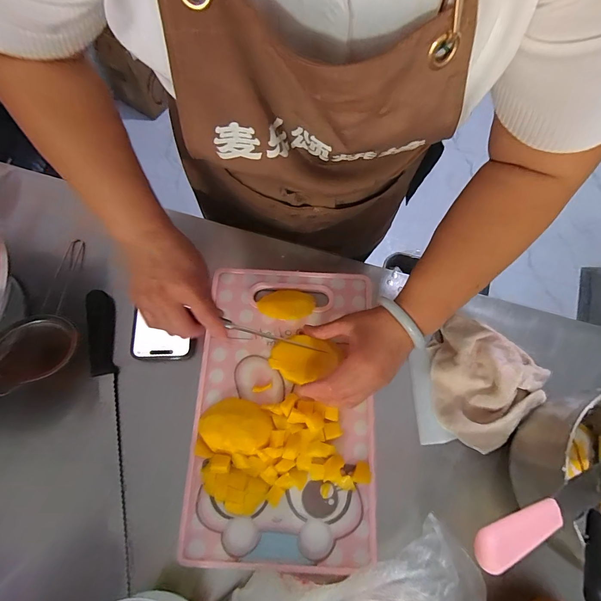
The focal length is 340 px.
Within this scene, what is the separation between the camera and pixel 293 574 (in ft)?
1.261

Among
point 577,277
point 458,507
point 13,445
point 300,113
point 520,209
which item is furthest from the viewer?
point 577,277

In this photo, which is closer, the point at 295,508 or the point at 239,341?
the point at 295,508

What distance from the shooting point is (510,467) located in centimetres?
40.4

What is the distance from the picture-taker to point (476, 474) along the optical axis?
515 millimetres

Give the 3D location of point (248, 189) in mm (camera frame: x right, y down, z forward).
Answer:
(-69, -149, 459)

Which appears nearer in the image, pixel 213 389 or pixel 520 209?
pixel 520 209

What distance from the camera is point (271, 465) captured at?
0.407 m

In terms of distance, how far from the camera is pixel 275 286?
1.598ft

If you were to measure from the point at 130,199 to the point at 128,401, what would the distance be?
0.253m

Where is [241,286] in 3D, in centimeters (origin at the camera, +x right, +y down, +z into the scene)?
(-8.4, -2.0, 48.5)

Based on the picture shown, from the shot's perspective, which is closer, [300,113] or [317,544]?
[300,113]

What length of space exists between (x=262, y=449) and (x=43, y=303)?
34.7cm

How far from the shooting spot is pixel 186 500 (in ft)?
1.324

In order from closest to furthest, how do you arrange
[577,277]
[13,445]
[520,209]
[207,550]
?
[520,209]
[207,550]
[13,445]
[577,277]

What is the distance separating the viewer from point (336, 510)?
15.93 inches

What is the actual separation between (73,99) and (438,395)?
1.743 feet

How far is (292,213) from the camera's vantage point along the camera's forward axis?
0.470m

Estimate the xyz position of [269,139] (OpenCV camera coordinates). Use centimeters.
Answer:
(-2.6, -13.3, 28.2)

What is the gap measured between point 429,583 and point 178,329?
0.382 m

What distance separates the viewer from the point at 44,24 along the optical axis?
0.269 metres

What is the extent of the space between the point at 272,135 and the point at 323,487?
0.381m

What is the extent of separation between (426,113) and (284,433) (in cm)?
36.0
